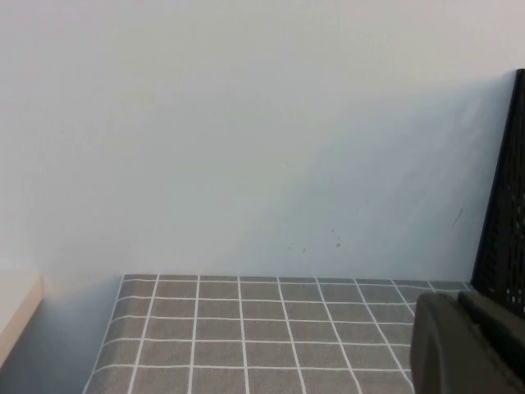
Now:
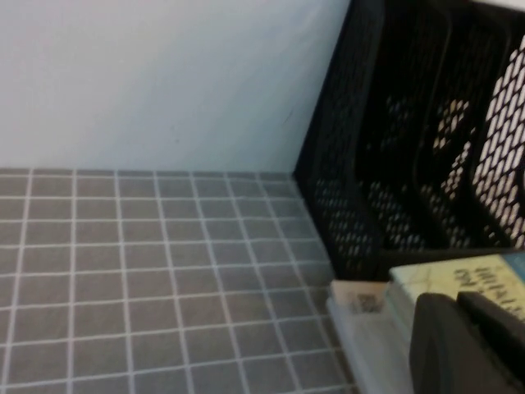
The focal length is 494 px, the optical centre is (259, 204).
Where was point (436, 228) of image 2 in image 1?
out of view
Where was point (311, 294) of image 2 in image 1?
out of view
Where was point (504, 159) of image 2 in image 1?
out of view
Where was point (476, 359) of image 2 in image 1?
on the gripper
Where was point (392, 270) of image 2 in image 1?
out of view
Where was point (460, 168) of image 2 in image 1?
out of view
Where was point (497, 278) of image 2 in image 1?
out of view
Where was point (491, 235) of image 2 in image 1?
out of view
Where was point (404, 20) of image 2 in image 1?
out of view
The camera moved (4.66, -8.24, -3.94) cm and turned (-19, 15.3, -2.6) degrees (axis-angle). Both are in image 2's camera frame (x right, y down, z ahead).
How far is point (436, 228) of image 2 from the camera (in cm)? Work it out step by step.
In image 1: out of view, so can't triangulate
Depth by eye ≈ 66.2 cm
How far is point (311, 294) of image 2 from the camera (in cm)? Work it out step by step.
In image 1: out of view, so can't triangulate
Depth by eye ≈ 55.3 cm
